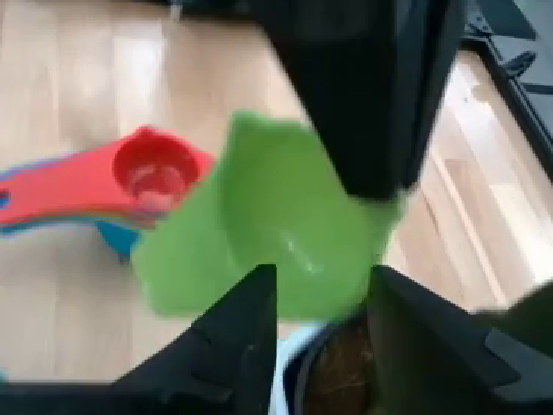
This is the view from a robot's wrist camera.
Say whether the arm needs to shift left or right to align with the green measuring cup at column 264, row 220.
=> Pretty sure it's left.
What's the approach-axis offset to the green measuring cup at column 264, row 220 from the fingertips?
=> I'd say 0.7 in.
